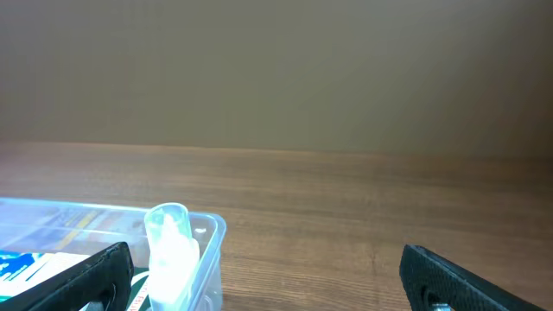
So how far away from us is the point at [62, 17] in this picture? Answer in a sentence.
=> Relative to the camera, the point at [62, 17] sits at a depth of 57.8 cm.
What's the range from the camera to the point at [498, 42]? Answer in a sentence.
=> From the lens, the point at [498, 42] is about 48.2 cm away.
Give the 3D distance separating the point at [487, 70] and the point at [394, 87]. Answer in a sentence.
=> The direct distance between the point at [487, 70] and the point at [394, 87] works out to 16.1 cm.
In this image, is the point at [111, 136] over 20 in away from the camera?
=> yep
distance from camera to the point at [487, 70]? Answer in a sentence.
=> The point at [487, 70] sits 50.4 cm from the camera.
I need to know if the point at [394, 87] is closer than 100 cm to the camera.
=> yep
